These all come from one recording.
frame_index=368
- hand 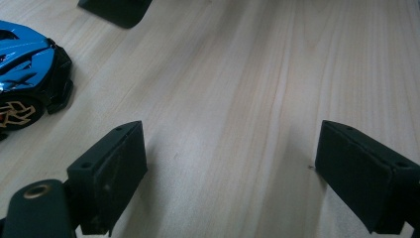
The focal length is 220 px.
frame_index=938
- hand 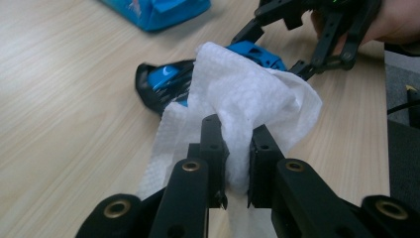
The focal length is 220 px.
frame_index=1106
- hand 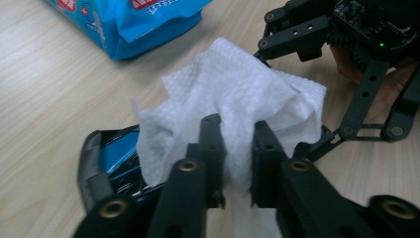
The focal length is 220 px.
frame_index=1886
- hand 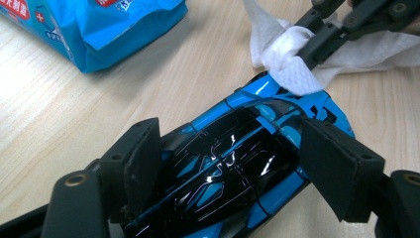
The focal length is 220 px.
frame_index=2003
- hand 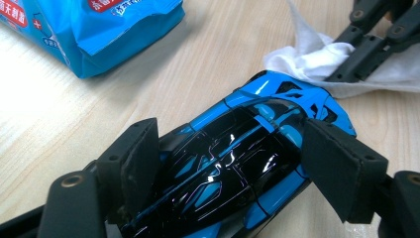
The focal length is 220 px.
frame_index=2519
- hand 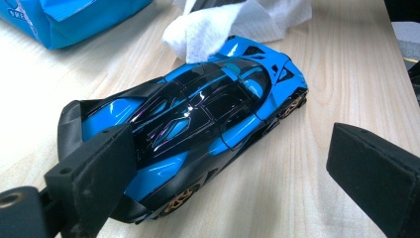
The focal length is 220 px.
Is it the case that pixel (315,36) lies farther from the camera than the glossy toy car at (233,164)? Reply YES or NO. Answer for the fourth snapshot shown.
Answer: YES.
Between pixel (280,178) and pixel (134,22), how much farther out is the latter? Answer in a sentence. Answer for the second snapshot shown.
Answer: The depth gap between pixel (280,178) and the farther pixel (134,22) is 19.9 cm.
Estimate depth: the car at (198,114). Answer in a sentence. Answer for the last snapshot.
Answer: In camera coordinates, the car at (198,114) has a depth of 10.7 cm.
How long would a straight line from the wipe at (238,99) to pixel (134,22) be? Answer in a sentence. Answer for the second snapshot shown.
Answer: The 3D distance between the wipe at (238,99) and pixel (134,22) comes to 23.0 cm.
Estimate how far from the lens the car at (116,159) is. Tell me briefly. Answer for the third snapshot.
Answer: The scene depth at the car at (116,159) is 12.3 cm.
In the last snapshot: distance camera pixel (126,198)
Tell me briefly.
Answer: Pixel (126,198) appears at a camera distance of 8.0 cm.
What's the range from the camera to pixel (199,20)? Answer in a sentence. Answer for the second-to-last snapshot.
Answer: From where the picture was taken, pixel (199,20) is about 21.2 cm away.
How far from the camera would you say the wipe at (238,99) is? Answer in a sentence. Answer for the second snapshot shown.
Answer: The wipe at (238,99) has a depth from the camera of 9.7 cm.
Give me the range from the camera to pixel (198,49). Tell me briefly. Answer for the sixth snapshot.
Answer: In camera coordinates, pixel (198,49) has a depth of 14.0 cm.
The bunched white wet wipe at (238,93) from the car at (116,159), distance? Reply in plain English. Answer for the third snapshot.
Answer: Straight-line distance, the bunched white wet wipe at (238,93) to the car at (116,159): 7.9 cm.
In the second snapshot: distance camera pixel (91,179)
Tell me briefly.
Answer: The camera sees pixel (91,179) at a depth of 15.6 cm.
